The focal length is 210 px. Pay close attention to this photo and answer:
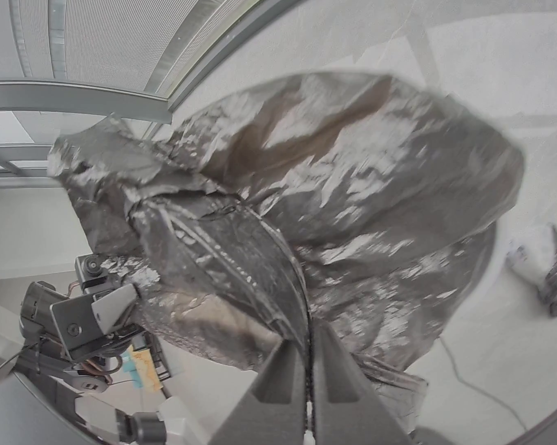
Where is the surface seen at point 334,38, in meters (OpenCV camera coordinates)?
(0.134, -0.478, 0.421)

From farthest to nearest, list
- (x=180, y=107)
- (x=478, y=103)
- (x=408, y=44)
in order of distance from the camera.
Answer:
(x=180, y=107) → (x=408, y=44) → (x=478, y=103)

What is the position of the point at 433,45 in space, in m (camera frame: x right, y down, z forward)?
(0.298, -0.352, 0.262)

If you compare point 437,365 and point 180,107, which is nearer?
point 437,365

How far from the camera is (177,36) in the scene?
0.69 metres

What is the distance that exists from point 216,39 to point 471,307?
127.8 centimetres

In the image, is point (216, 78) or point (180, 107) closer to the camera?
point (216, 78)

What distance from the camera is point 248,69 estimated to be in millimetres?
685

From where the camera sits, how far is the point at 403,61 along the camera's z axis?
31.5 centimetres

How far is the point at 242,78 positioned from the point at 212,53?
0.30 m

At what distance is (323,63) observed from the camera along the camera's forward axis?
458mm

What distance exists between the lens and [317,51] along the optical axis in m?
0.46

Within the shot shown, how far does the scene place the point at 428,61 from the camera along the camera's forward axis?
0.28 meters

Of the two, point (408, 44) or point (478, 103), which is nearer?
point (478, 103)

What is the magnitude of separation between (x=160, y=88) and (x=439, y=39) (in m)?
1.47

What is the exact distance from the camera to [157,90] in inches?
44.45

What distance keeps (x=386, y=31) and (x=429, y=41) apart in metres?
0.11

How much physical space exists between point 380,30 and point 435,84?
0.649 feet

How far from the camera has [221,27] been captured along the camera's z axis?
676 mm

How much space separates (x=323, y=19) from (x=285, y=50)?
15.6cm

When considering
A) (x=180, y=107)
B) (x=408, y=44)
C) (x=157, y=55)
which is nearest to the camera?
(x=408, y=44)

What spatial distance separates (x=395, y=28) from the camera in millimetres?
307

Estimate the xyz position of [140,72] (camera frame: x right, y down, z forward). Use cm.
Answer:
(-79.2, -80.2, 90.1)
